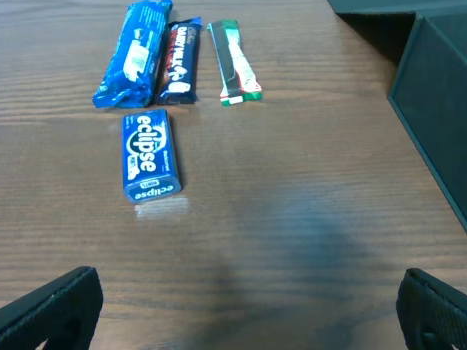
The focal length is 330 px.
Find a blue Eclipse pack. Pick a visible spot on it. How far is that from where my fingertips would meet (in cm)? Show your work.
Where the fingertips would meet: pixel (243, 285), depth ≈ 9.5 cm
Blue Eclipse pack: pixel (151, 179), depth ≈ 23.4 cm
Forward = object depth - fingertip depth = 23.4 - 9.5 = 13.9 cm
Right of the fingertips ≈ -6.7 cm
Down from the fingertips ≈ -2.7 cm
Total distance = √(forward² + right² + down²) = √(13.9² + (-6.7)² + (-2.7)²) = 15.7 cm
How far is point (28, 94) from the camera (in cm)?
33.5
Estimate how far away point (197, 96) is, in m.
0.319
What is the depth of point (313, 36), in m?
0.373
